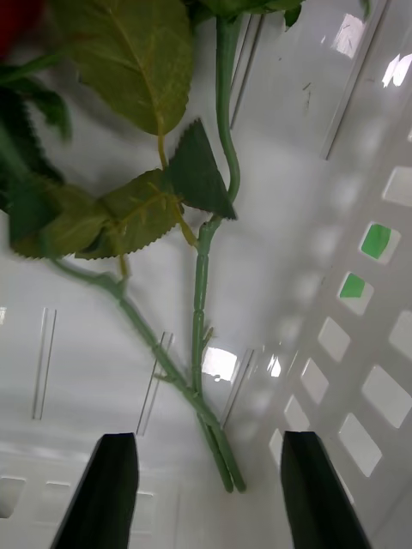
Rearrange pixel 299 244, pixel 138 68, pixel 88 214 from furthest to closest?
pixel 299 244 > pixel 88 214 > pixel 138 68

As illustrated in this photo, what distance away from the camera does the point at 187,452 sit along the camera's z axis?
0.203 meters

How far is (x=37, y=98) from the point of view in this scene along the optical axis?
12.9 cm

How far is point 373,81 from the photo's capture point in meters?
0.139

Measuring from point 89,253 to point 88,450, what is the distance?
4.99 inches

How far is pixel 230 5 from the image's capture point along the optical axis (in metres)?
0.095

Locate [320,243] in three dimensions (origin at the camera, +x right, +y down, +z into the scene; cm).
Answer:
(5.7, -1.6, 16.2)

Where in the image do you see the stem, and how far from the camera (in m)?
(202,317), 0.167 m

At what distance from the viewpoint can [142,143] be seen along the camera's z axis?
139 mm

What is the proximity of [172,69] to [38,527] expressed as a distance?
0.742ft

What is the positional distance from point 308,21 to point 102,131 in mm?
92

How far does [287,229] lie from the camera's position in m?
0.158

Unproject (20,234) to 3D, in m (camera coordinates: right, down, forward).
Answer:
(-0.070, -0.016, 0.129)

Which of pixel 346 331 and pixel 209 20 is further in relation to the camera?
pixel 346 331

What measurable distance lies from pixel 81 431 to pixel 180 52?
0.193 metres

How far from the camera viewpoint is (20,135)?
130 millimetres

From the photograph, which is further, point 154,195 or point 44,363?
point 44,363

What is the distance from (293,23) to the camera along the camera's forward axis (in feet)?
0.418
